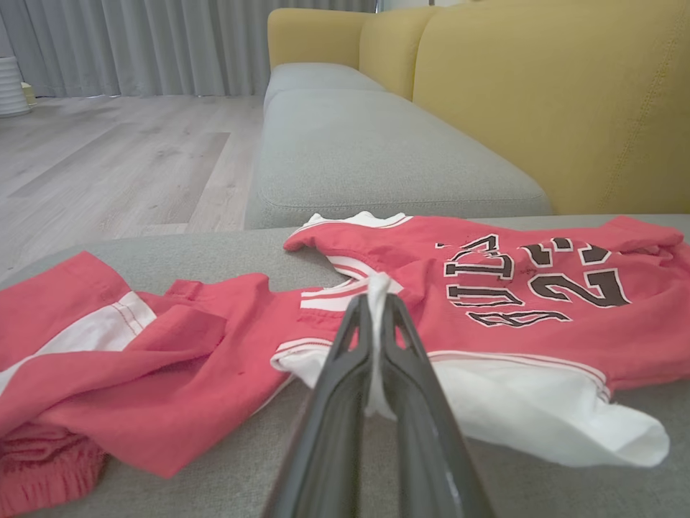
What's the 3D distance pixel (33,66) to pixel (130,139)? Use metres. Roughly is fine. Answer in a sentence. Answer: The real-world distance between pixel (33,66) and pixel (130,139) is approximately 1.94 m.
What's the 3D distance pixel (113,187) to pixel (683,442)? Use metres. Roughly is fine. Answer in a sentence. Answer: The real-world distance between pixel (113,187) and pixel (683,442) is approximately 1.75 m.
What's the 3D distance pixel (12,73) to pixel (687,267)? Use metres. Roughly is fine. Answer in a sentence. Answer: The real-world distance between pixel (12,73) and pixel (687,267) is approximately 3.62 m.
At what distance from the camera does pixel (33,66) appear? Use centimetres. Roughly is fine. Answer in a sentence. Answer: Relative to the camera, pixel (33,66) sits at a depth of 305 cm.
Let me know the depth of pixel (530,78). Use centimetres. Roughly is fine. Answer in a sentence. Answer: Looking through the camera, pixel (530,78) is about 75 cm away.
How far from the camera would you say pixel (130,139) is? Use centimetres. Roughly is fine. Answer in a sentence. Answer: From the lens, pixel (130,139) is about 207 cm away.
